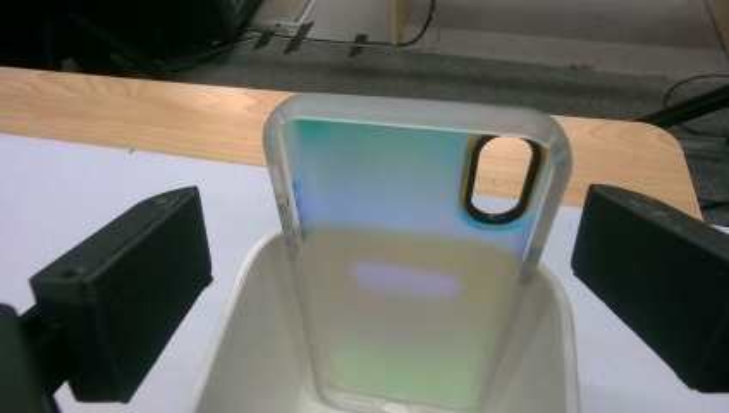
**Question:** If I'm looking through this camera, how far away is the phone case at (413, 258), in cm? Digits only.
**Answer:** 11.7

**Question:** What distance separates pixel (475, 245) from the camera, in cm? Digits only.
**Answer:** 10.9

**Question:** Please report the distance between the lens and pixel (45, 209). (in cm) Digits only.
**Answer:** 26.2

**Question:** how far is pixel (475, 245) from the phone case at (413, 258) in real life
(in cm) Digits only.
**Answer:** 1.9

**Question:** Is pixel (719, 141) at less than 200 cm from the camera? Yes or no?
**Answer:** yes

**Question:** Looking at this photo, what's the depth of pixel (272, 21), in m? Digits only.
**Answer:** 1.572

